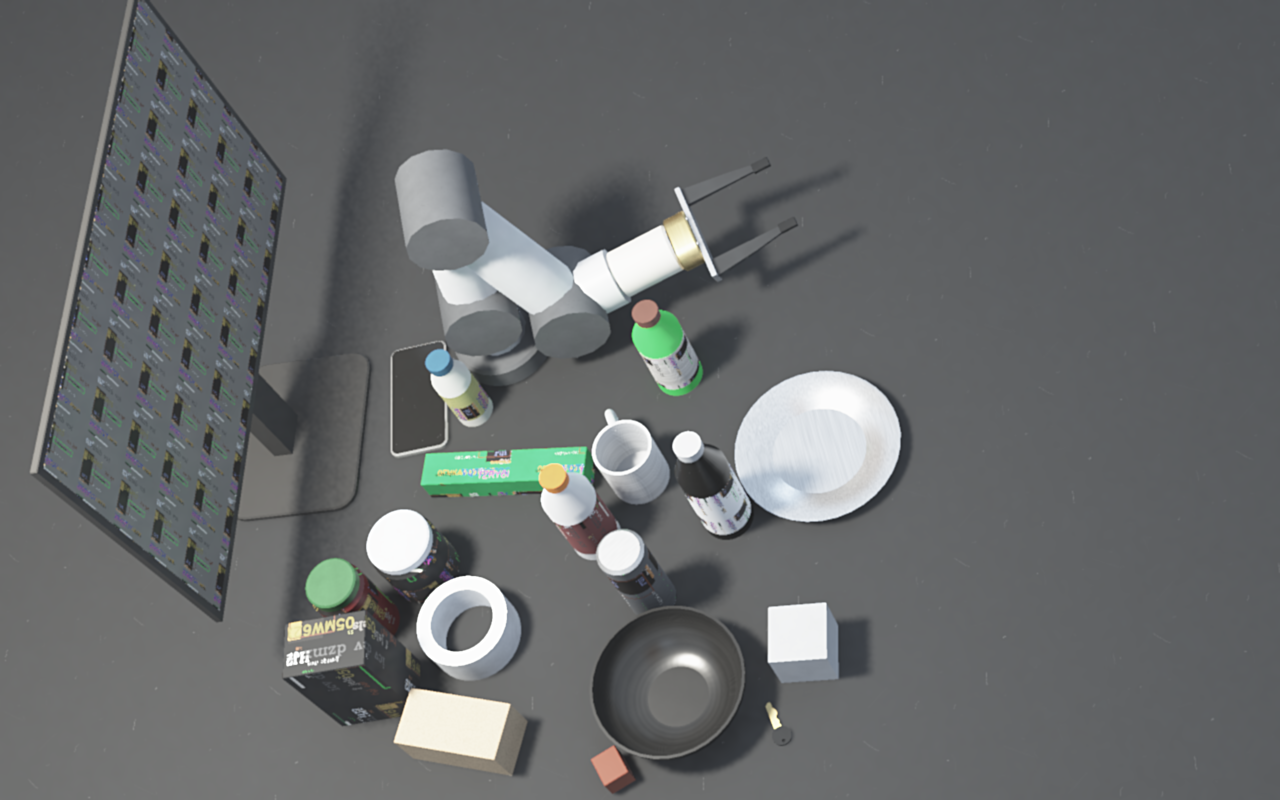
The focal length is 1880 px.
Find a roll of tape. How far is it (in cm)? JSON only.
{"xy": [449, 609], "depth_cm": 214.6}
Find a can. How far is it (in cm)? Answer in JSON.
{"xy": [635, 571], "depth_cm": 198.4}
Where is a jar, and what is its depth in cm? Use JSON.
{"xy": [412, 554], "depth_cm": 210.9}
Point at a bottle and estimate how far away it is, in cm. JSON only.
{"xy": [665, 349], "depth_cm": 213.6}
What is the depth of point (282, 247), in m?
2.515
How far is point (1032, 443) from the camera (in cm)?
205.9
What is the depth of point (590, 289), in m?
2.198
